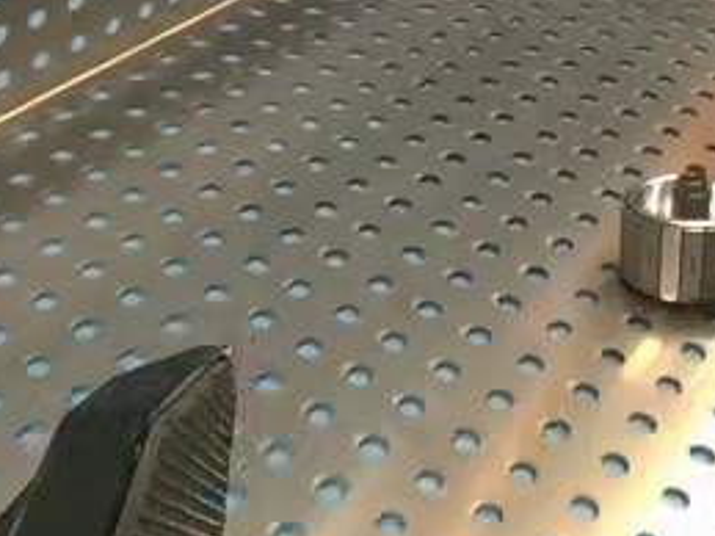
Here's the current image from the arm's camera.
Of the two, pixel (647,109) and pixel (705,506), the one nearest the camera is pixel (705,506).
The distance between the lens and pixel (59,493) is 7.7 centimeters.
Along the camera's viewing axis, pixel (680,53) is 38.0 centimeters out.
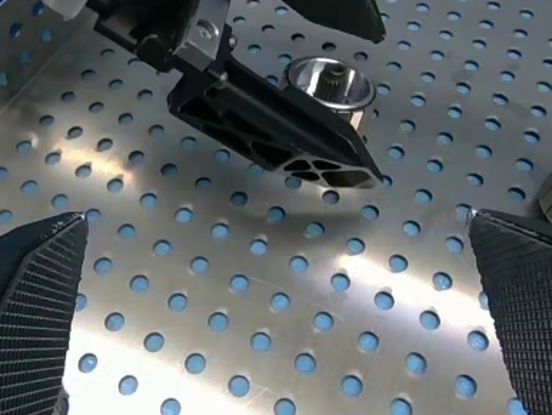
Of the two, pixel (478,391) and pixel (148,120), the one nearest the camera is pixel (478,391).
The distance between the lens and pixel (531,29) is 28.6 centimeters.
Along the camera's viewing axis, pixel (123,228) is 21.1 centimeters out.
